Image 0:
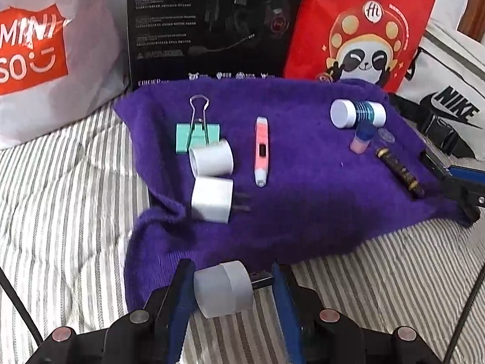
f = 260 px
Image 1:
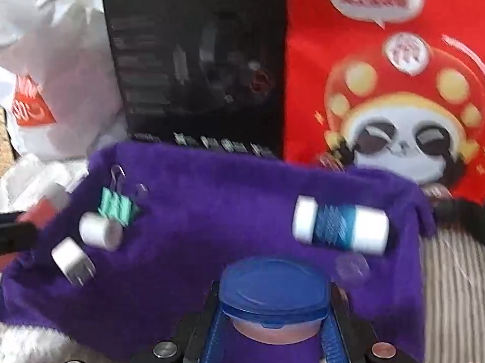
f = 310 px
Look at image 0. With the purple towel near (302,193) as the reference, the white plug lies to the left in the picture.
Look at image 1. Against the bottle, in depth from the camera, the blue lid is closer.
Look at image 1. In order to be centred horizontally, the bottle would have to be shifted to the left.
